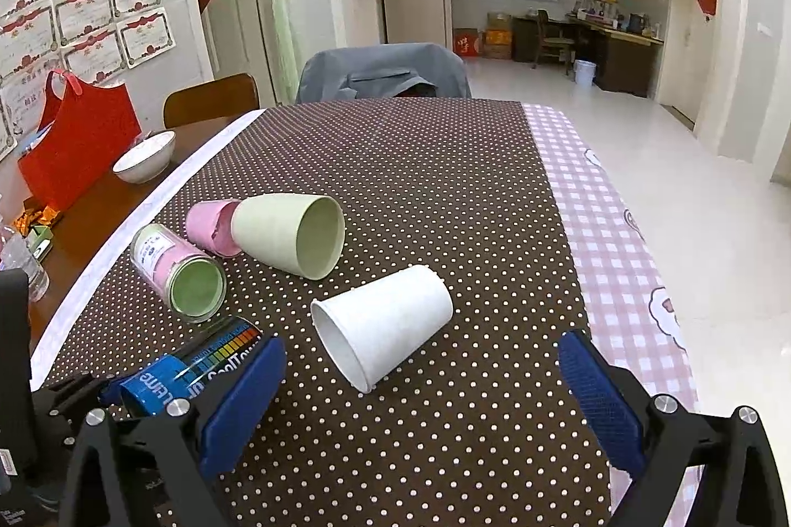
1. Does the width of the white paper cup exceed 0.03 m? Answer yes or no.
yes
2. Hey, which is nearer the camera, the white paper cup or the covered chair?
the white paper cup
